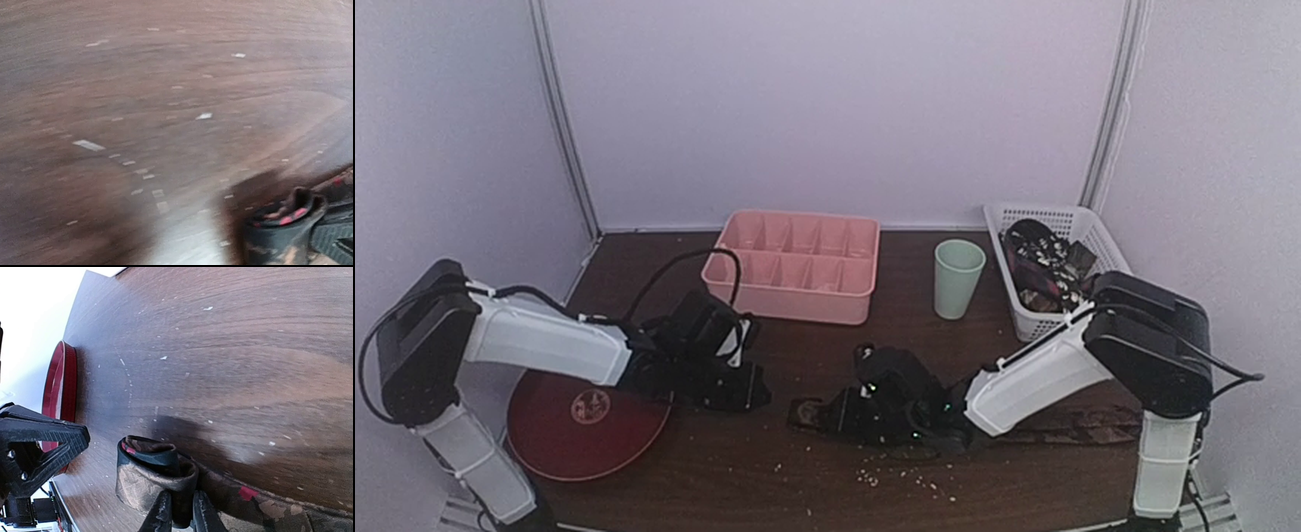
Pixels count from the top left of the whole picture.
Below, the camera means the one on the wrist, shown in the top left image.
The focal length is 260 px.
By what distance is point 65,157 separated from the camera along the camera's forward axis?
112mm

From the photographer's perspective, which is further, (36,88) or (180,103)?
(180,103)

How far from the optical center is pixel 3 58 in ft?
0.35

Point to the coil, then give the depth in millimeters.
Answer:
(279,246), 111 millimeters

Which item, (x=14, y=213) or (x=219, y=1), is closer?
(x=14, y=213)

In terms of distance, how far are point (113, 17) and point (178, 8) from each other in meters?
0.04

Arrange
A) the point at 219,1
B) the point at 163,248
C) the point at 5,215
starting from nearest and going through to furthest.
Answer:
the point at 5,215
the point at 163,248
the point at 219,1

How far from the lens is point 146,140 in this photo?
12.6 centimetres

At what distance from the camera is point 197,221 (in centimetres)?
12.8

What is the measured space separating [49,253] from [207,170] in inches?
3.53

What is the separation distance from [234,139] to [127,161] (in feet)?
0.20

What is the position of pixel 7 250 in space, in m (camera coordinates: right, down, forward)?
(-0.080, 0.052, 0.096)

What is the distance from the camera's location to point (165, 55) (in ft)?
0.45

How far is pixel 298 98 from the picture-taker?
164mm

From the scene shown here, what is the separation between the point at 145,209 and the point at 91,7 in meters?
0.11

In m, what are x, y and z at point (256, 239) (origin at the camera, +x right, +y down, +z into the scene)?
(0.039, 0.052, 0.116)

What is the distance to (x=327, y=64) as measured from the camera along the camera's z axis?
0.18m

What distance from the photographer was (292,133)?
0.16 meters
